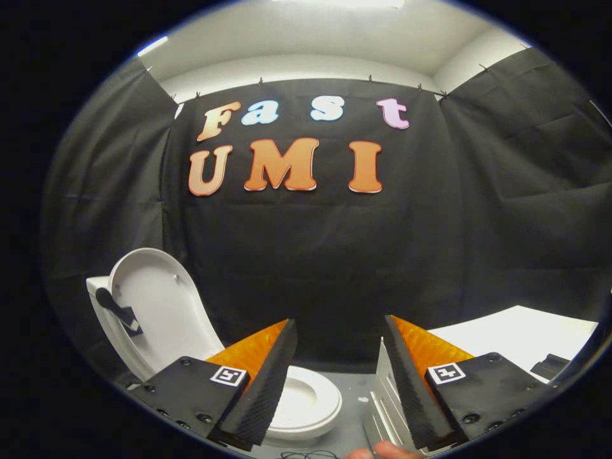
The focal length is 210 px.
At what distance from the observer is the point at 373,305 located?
3.241ft

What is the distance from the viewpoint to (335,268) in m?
1.04

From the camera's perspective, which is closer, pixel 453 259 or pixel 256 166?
pixel 453 259

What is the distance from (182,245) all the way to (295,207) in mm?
933

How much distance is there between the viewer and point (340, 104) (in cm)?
108.3

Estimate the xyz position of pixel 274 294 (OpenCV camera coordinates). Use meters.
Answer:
(-0.191, 0.422, 1.113)

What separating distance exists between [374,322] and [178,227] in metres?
1.50

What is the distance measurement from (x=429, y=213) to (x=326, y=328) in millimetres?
938

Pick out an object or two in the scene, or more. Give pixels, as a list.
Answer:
- tank [99,299]

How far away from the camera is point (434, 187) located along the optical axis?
0.94 metres

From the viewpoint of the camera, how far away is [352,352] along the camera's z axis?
1.00m

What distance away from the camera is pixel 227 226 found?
119.8 centimetres

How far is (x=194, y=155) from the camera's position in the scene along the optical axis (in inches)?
51.28

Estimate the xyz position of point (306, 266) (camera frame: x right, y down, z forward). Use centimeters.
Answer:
(0.2, 22.5, 107.5)

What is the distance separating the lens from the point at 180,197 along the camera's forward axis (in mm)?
1322

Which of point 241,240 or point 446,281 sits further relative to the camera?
point 241,240

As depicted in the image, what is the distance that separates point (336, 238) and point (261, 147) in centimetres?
78.9
